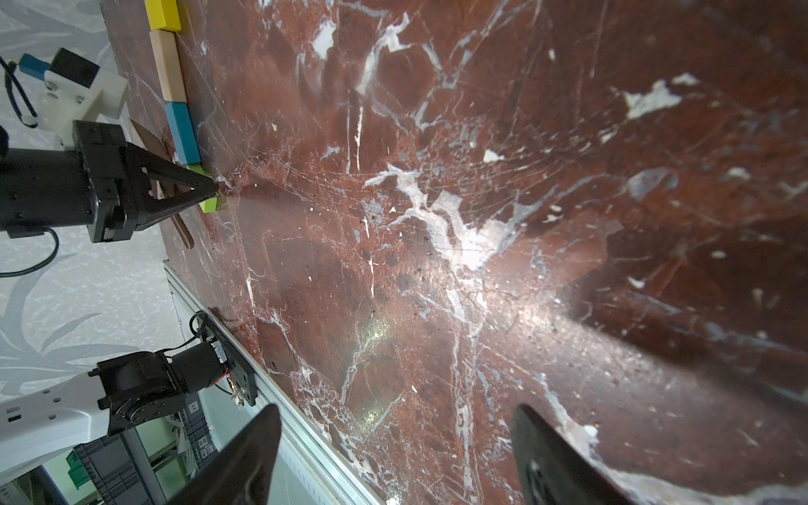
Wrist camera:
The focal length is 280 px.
Query: Determine if the end effector, advanced 0.14 meters along its pointing direction, would still be short of the yellow block at <164, 23>.
Result: Yep
Query: In the hand cam, gripper up or down to aim squarely at the yellow block at <164, 23>? Reply in plain English.
Result: Shift up, then it points at the yellow block at <164, 23>.
Query: What's the depth to the blue block at <181, 127>? No need to be exact. Reply in plain English.
Result: The depth is 0.32 meters.
